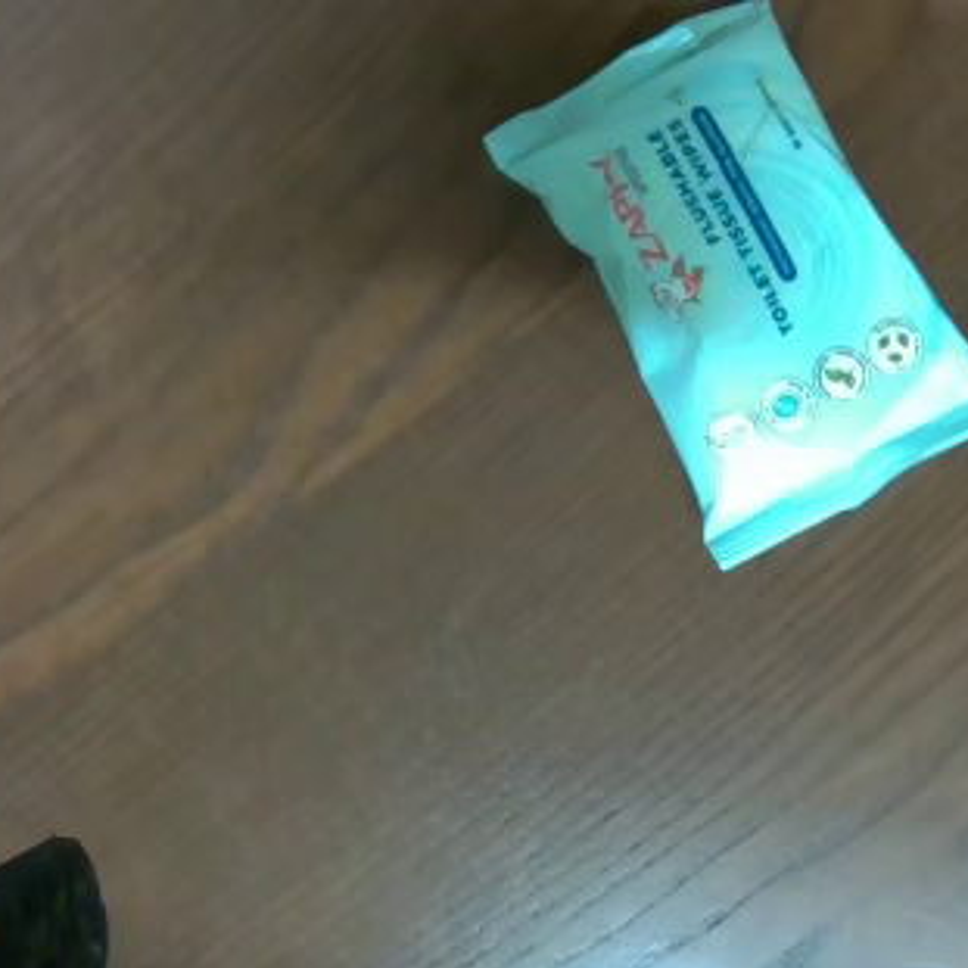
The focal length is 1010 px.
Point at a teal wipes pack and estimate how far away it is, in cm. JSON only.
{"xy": [823, 384], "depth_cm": 25.2}
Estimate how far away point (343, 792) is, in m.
0.29
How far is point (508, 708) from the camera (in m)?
0.28
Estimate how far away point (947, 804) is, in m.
0.27
